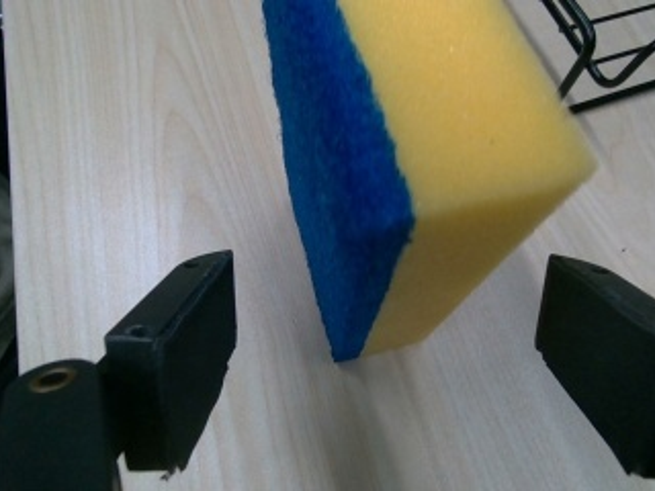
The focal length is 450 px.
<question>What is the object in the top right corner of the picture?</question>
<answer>It is part of a black wire rack.</answer>
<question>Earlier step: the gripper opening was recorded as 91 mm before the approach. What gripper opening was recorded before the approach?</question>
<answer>The recorded gripper opening was 91 mm.</answer>
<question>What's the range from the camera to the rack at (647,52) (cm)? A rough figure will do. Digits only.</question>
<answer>14</answer>
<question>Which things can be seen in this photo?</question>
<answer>A sponge, part of a wire rack, a wood-grain surface and the gripper's two fingers are in view.</answer>
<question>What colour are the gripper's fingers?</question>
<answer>Black</answer>
